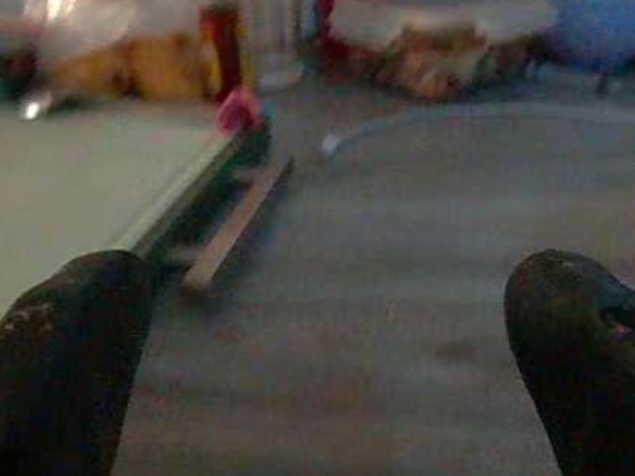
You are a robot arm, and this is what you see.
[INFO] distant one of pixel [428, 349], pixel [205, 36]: pixel [205, 36]
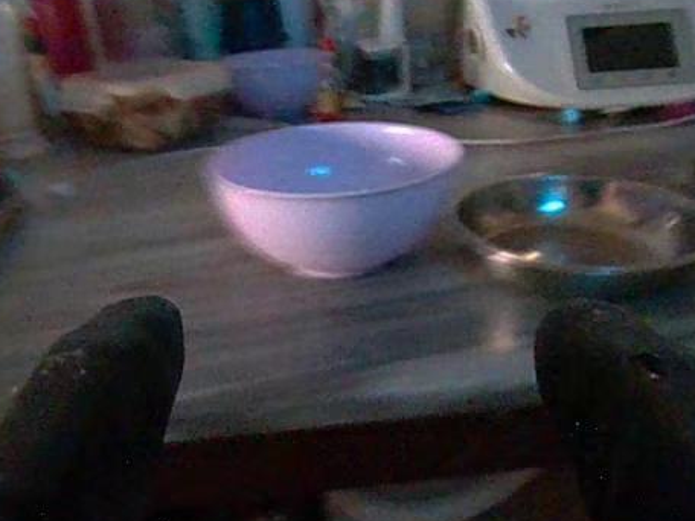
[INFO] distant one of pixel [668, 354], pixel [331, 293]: pixel [331, 293]
